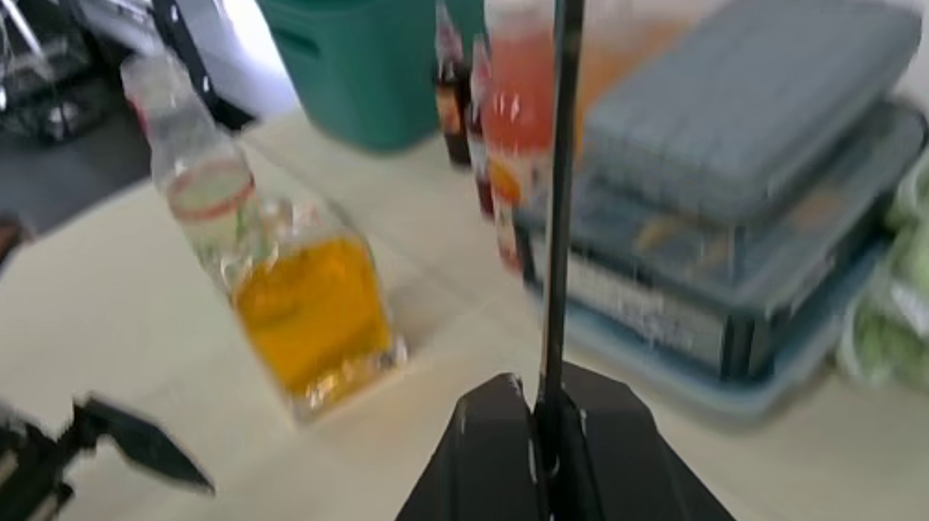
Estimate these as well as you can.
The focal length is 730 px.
Tell me the width of the little yellow-orange liquid at x=308, y=306 in the real world. Use a full sentence.
A gripper closing on the little yellow-orange liquid at x=308, y=306 needs an opening of about 0.081 meters.
What's the distance from my viewpoint to the white cap at x=520, y=2? Use a full sentence.
The estimated depth of the white cap at x=520, y=2 from the camera is 0.423 meters.
distance from camera to the little yellow-orange liquid at x=308, y=306? Use a full sentence.
The little yellow-orange liquid at x=308, y=306 is at a depth of 0.429 meters.
